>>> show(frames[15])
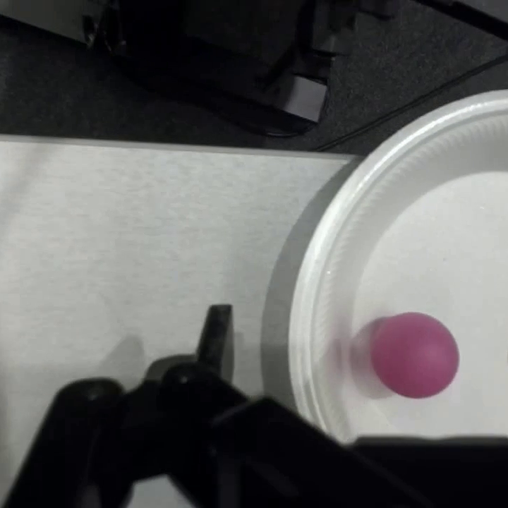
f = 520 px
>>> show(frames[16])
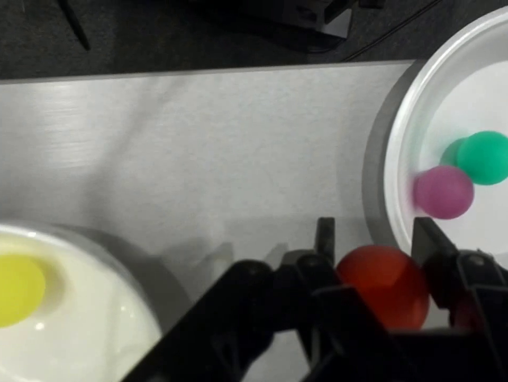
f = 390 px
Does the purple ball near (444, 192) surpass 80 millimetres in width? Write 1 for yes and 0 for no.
0
